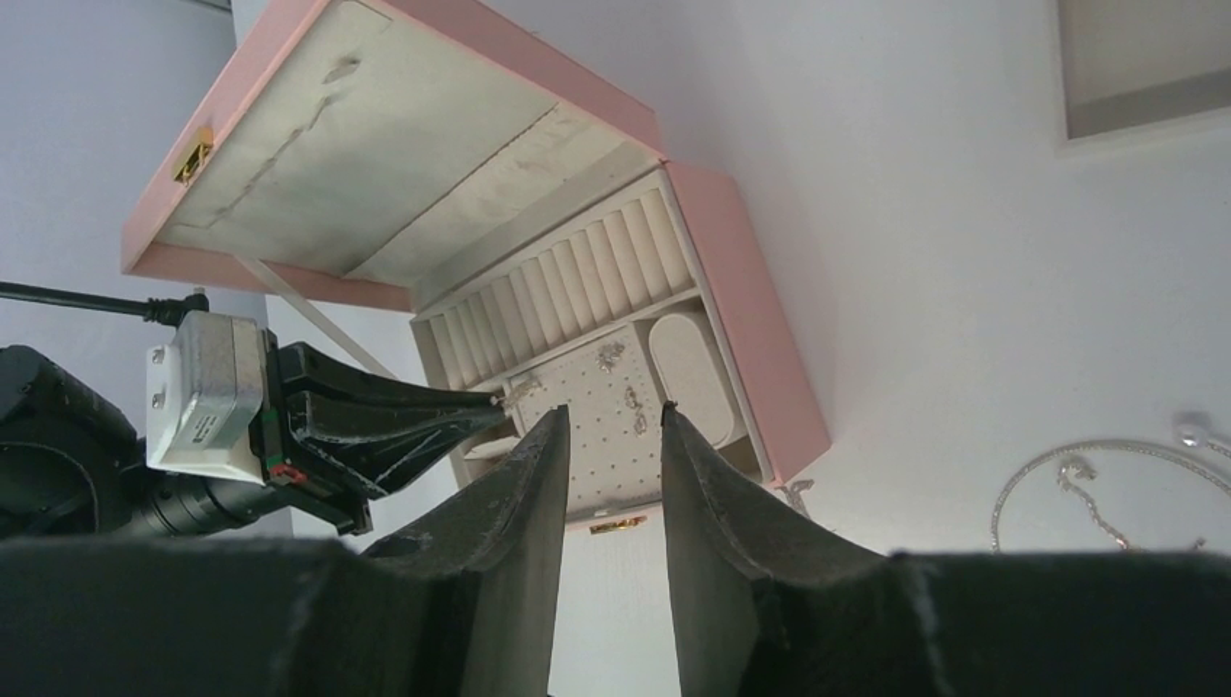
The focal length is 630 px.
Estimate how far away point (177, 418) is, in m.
0.23
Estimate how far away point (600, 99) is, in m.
0.28
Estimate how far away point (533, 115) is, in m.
0.29
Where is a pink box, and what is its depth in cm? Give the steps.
Position in the image: (408, 159)
Opposite edges: (204, 101), (783, 314)
Size in the image = sqrt((783 - 204)^2 + (314 - 101)^2) = 617 px
Physical size ≈ 29.5 cm
Distance from the camera = focal length * physical size / size in the image = 630 * 29.5 / 617 = 30.1 cm
